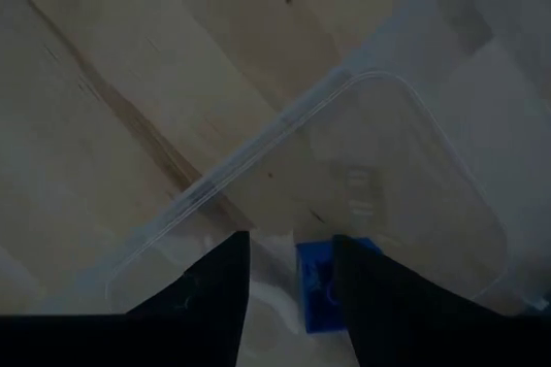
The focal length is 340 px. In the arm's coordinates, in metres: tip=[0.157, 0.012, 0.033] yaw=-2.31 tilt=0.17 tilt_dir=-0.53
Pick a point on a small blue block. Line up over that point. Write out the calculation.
Small blue block: pixel (323, 299)
Spot straight below the gripper: (289, 208)
Error right in the image ≈ 0.015 m
Error up in the image ≈ -0.035 m
Image right, in the arm's axes = (cos(yaw), sin(yaw)) = (cos(-2.31), sin(-2.31)) = (-0.674, -0.739)
Image up, in the arm's axes = (-sin(yaw), cos(yaw)) = (0.739, -0.674)
Move = error right · image right + error up · image up = 0.015 · (-0.674, -0.739) + (-0.035) · (0.739, -0.674) = (-0.036, 0.013) m
Target = tip + move = (0.157, 0.012) + (-0.036, 0.013) = (0.121, 0.025) m
Length of the move = √((-0.036)² + 0.013²) = 0.038 m
Lined up before the move (within 0.02 m)? 0.038 ≥ 0.02, so no
